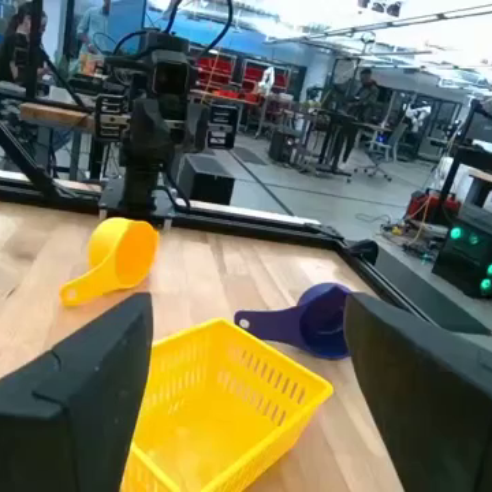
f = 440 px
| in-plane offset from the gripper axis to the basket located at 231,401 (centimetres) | right: 1, down: 19 |
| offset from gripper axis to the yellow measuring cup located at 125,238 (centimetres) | left: 11, down: 11 |
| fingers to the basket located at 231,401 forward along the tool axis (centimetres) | 20 |
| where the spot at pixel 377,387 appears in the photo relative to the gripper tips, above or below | below |
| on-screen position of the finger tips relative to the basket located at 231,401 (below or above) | above |
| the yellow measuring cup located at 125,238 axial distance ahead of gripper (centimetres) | 37 |
